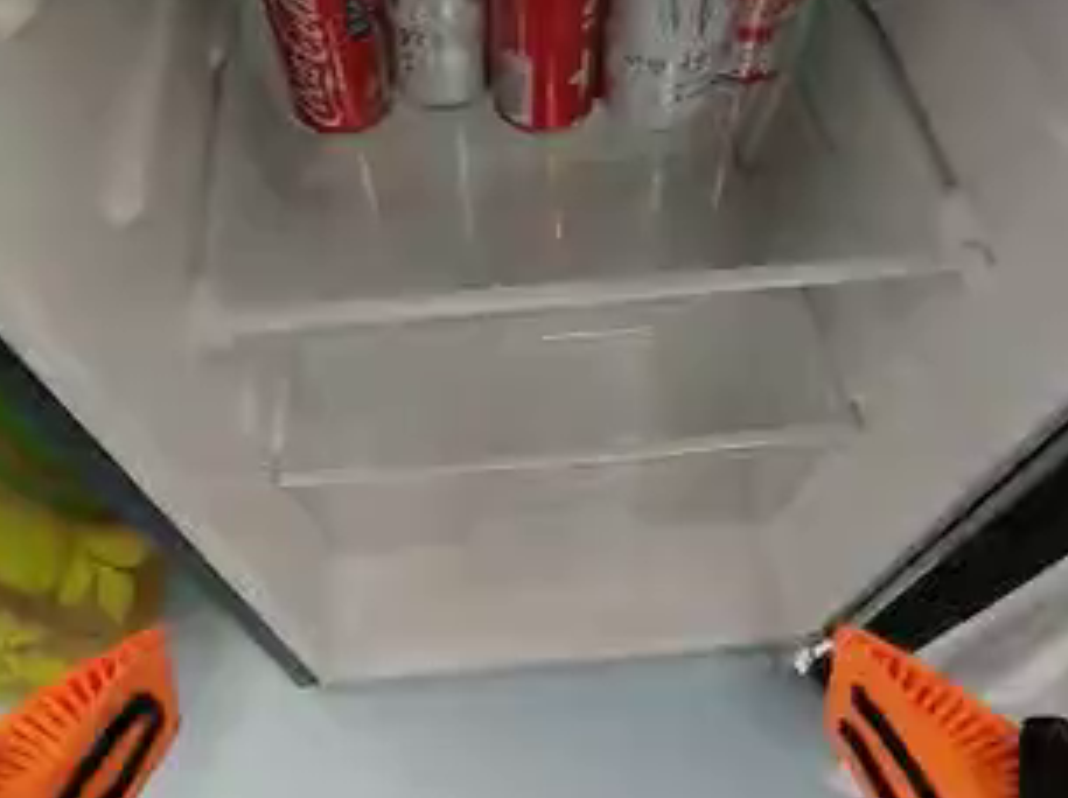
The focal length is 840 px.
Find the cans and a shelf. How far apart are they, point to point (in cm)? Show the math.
Cans: pixel (551, 26), depth ~ 40.5 cm
Shelf: pixel (565, 232), depth ~ 59.1 cm
Offset in the image plane ~ 5.3 cm
Depth offset = 59.1 - 40.5 = 18.6 cm
Distance = sqrt(offset in the image plane**2 + depth offset**2) = sqrt(5.3**2 + 18.6**2) = 19.3 cm
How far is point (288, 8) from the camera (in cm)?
39.9
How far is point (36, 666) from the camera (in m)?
0.667
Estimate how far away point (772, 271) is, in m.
0.400
